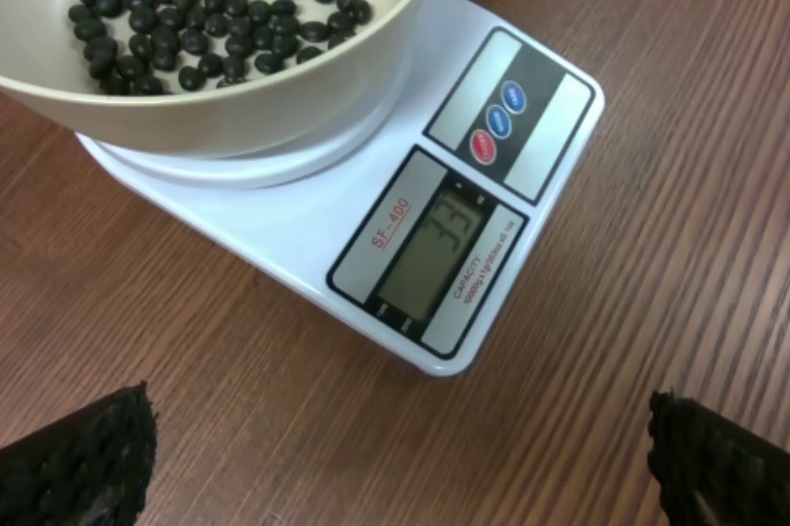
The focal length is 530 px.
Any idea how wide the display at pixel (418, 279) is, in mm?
20 mm
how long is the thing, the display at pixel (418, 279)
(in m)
0.051 m
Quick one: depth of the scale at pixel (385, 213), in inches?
8.1 in
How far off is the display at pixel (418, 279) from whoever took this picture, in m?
0.203 m
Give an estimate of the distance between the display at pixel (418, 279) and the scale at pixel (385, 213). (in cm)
2.8 cm
